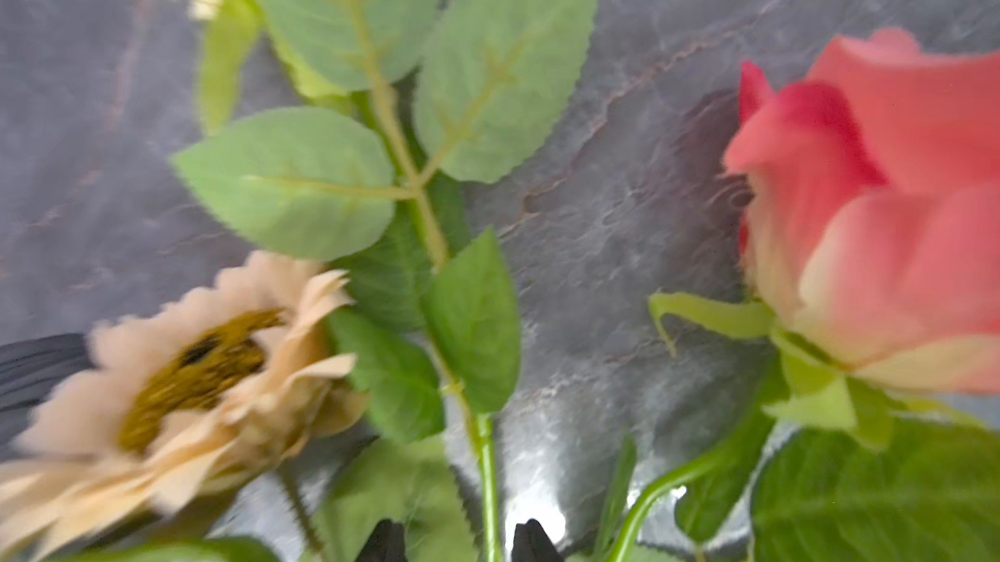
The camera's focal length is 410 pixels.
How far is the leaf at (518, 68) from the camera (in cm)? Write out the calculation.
True span ≈ 3.3 cm
Edges: (425, 48), (576, 81)
Span in pixels = √((576 - 425)² + (81 - 48)²) = 155 px
Distance = focal length · true span / span in pixels = 410 · 3.3 / 155 = 8.7 cm
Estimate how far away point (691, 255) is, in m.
0.106
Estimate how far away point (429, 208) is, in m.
0.103
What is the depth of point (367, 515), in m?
0.140
